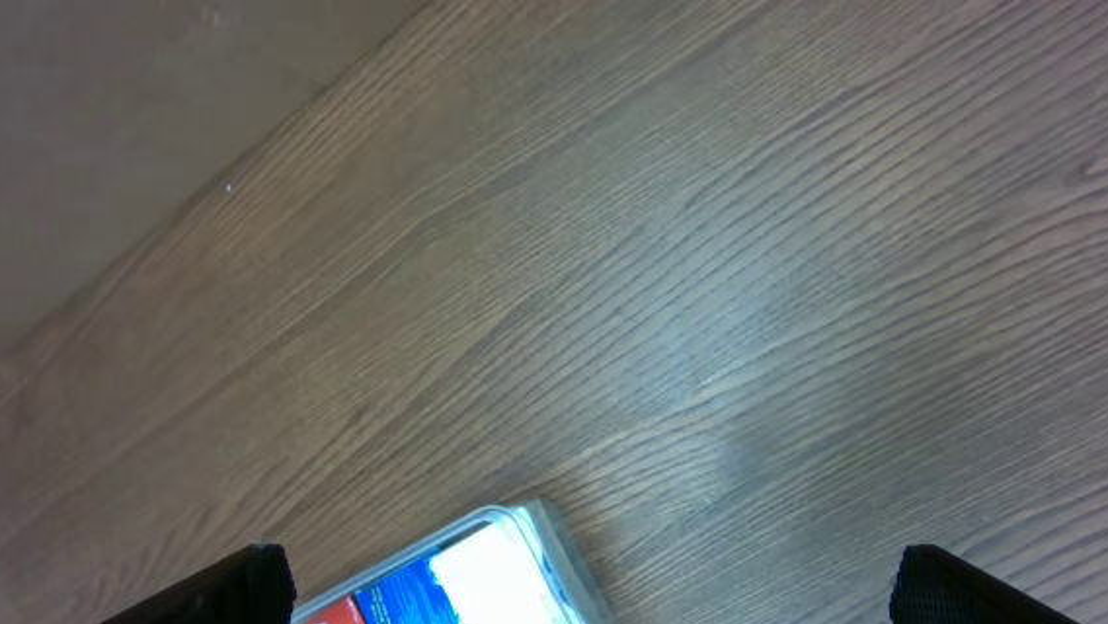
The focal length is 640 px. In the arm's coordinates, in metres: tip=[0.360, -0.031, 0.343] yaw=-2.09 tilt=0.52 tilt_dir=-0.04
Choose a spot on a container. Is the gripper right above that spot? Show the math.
Container: pixel (474, 621)
Going straight down, the gripper lands at: (717, 412)
Error right in the image ≈ -0.161 m
Error up in the image ≈ -0.143 m
Image right, in the arm's axes = (cos(yaw), sin(yaw)) = (cos(-2.09), sin(-2.09)) = (-0.496, -0.868)
Image up, in the arm's axes = (-sin(yaw), cos(yaw)) = (0.868, -0.496)
Move = error right × image right + error up × image up = -0.161 × (-0.496, -0.868) + (-0.143) × (0.868, -0.496) = (-0.044, 0.211) m
Target = tip + move = (0.360, -0.031) + (-0.044, 0.211) = (0.316, 0.180) m
Distance to move = √((-0.044)² + 0.211²) = 0.216 m
Lined up (within 0.02 m)? 0.216 ≥ 0.02, so no
